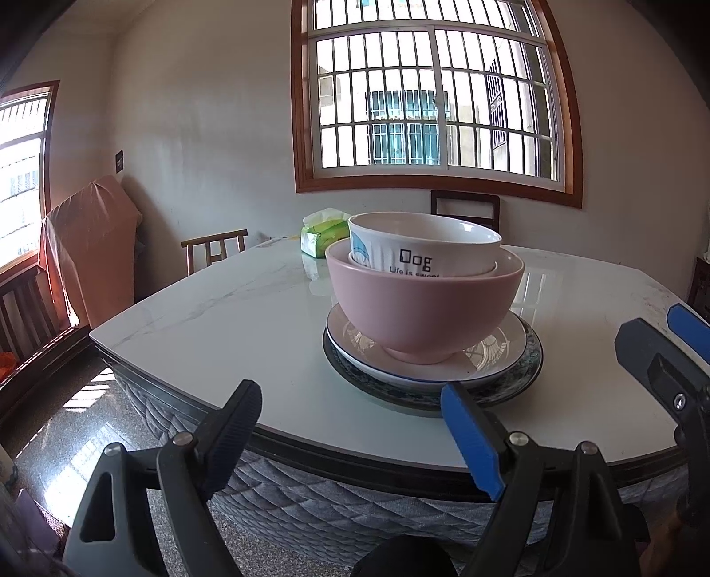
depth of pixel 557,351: 0.8 ft
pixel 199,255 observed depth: 5.2 ft
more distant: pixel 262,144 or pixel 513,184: pixel 262,144
